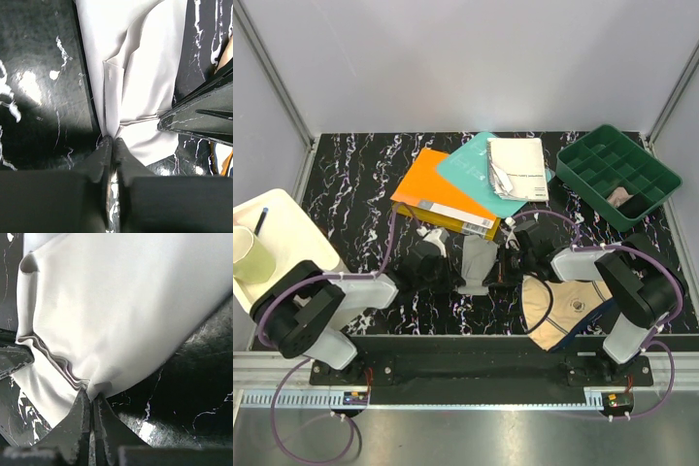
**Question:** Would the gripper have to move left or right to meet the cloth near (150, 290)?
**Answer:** right

